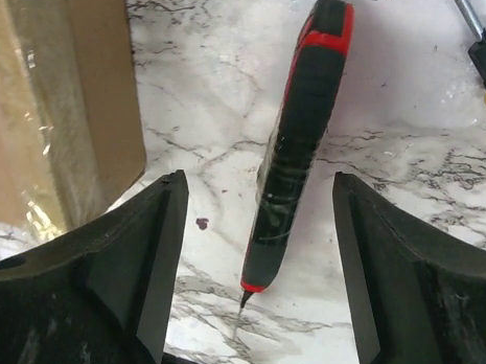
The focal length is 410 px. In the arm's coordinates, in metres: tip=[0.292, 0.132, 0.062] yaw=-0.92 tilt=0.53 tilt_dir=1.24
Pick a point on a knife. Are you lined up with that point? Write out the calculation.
Knife: pixel (298, 138)
Going straight down, the gripper lands at: (265, 172)
Offset right in the picture ≈ 0.013 m
Offset up in the picture ≈ 0.017 m
Picture right, in the arm's axes = (cos(yaw), sin(yaw)) = (cos(-0.92), sin(-0.92)) = (0.606, -0.796)
Picture up, in the arm's axes = (-sin(yaw), cos(yaw)) = (0.796, 0.606)
Move = offset right * picture right + offset up * picture up = 0.013 * (0.606, -0.796) + 0.017 * (0.796, 0.606) = (0.021, 0.000) m
New position = tip + move = (0.292, 0.132) + (0.021, 0.000) = (0.313, 0.132) m
Length of the move = sqrt(0.021^2 + 0.000^2) = 0.021 m
Lined up (within 0.02 m)? 0.021 >= 0.02, so no
